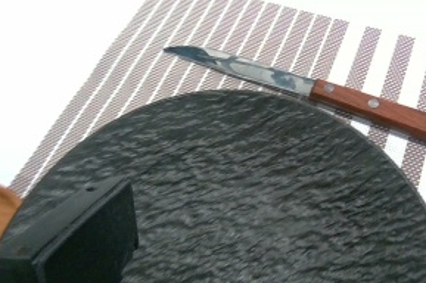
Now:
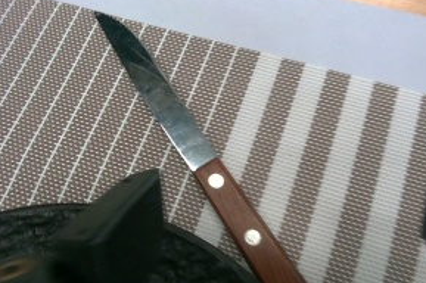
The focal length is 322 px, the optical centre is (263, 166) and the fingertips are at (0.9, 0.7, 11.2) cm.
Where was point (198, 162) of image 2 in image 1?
[309, 85]
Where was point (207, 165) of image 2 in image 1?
[317, 84]
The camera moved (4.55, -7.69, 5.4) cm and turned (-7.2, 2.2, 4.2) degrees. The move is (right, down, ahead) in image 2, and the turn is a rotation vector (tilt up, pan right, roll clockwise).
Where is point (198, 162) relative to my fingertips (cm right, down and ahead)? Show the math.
In image 1: (309, 85)
Lens distortion: small
With the camera's turn undone = (309, 85) rotated by (7.2, -2.2, -4.2) degrees = (290, 38)
Parallax in y = 38 - 162 = -124 px
Pixels from centre = 38 - 166 = -128 px
Depth = (focal length * move down - pixels from centre * move ahead) / parallax = (322 * (-7.69) - (-128) * 5.4) / (-124) = (-2476.18 - (-691.2)) / (-124) = -1784.98 / (-124) = 14.4 cm
Right of the camera = (x - centre x) * depth / focal length = (198 - 263) * 14.4 / 322 = -2.9 cm
Down from the camera = (y - centre y) * depth / focal length = (162 - 166) * 14.4 / 322 = -0.2 cm
From the fingertips = (right, down, depth) - fingertips = (-2.9, -0.2, 14.4) - (0.9, 0.7, 11.2) = (-3.8, -0.9, 3.2) cm
Would closing now pinch that exact spot? no
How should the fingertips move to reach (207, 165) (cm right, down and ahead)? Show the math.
In image 1: (317, 84)
Lens distortion: small
With the camera's turn undone = (317, 84) rotated by (7.2, -2.2, -4.2) degrees = (298, 36)
Parallax in y = 36 - 165 = -129 px
Pixels from centre = 36 - 166 = -130 px
Depth = (focal length * move down - pixels from centre * move ahead) / parallax = (322 * (-7.69) - (-130) * 5.4) / (-129) = (-2476.18 - (-702)) / (-129) = -1774.18 / (-129) = 13.8 cm
Right of the camera = (x - centre x) * depth / focal length = (207 - 263) * 13.8 / 322 = -2.4 cm
Down from the camera = (y - centre y) * depth / focal length = (165 - 166) * 13.8 / 322 = 0.0 cm
From the fingertips = (right, down, depth) - fingertips = (-2.4, 0.0, 13.8) - (0.9, 0.7, 11.2) = (-3.3, -0.7, 2.6) cm
Would closing now pinch that exact spot? no
